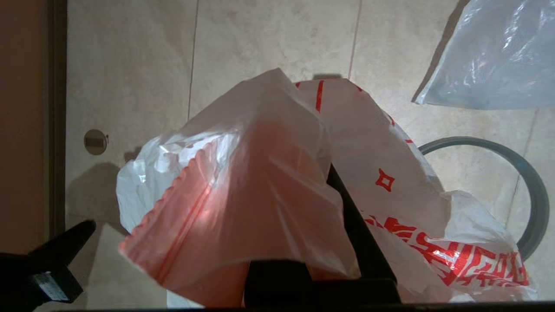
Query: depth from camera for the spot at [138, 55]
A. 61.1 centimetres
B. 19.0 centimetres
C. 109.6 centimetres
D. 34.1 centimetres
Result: A
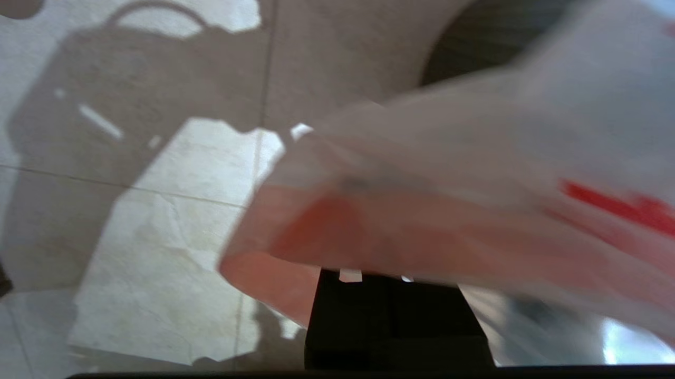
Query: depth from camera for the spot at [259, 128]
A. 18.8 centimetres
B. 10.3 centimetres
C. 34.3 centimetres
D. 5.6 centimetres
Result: C
